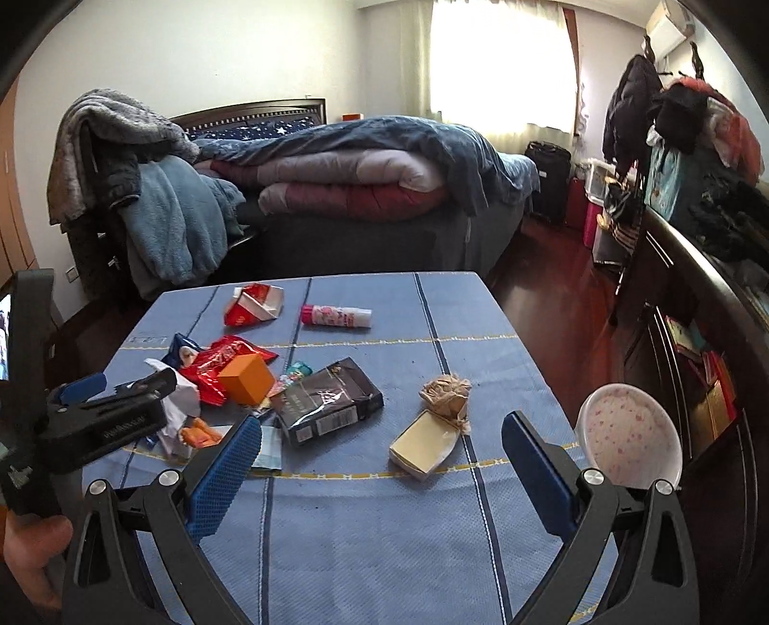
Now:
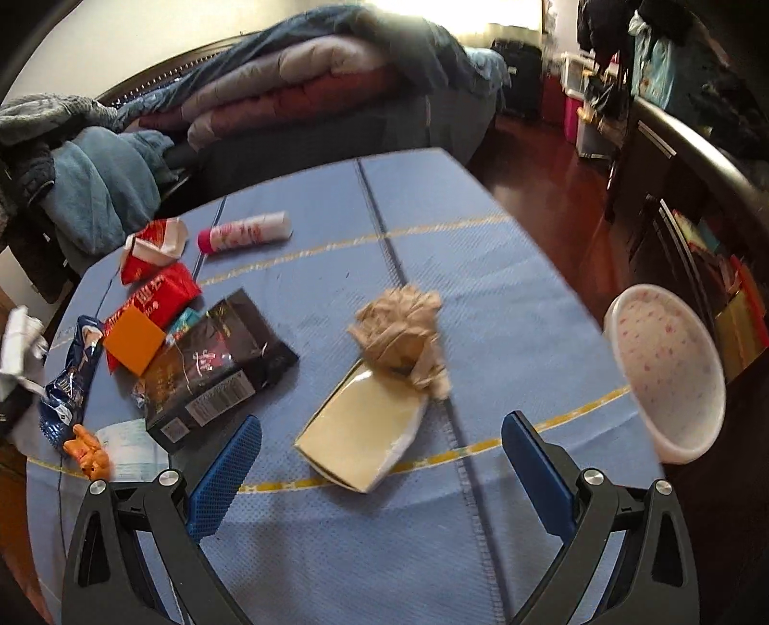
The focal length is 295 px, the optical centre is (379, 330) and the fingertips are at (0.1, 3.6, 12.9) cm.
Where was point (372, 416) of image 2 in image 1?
[432, 438]
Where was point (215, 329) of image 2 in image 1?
[333, 379]
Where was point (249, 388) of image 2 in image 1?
[355, 417]
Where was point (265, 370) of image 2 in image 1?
[366, 409]
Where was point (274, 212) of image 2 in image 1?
[363, 308]
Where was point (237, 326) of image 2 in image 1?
[348, 380]
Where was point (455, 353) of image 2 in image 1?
[474, 414]
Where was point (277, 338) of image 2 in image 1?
[378, 391]
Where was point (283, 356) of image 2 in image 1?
[378, 403]
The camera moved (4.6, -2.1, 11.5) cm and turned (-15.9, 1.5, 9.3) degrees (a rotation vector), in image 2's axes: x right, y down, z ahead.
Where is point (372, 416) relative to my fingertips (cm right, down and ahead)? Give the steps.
Match in image 1: (432, 438)
Lens distortion: too large to triangulate
Estimated depth ~ 11.7 cm
Right of the camera = (x - centre x) * depth / focal length = (372 - 379) * 11.7 / 295 = -0.3 cm
Down from the camera = (y - centre y) * depth / focal length = (416 - 330) * 11.7 / 295 = 3.4 cm
From the fingertips = (right, down, depth) - fingertips = (-0.3, 3.4, 11.7) - (0.1, 3.6, 12.9) = (-0.4, -0.2, -1.2) cm
Between the fingers? yes
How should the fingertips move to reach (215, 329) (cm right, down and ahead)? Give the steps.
Match in image 1: (333, 379)
Lens distortion: too large to triangulate
Estimated depth ~ 14.5 cm
Right of the camera ~ -9.1 cm
Down from the camera ~ -0.1 cm
From the fingertips = (right, down, depth) - fingertips = (-9.1, -0.1, 14.5) - (0.1, 3.6, 12.9) = (-9.2, -3.7, 1.6) cm
Between the fingers? no
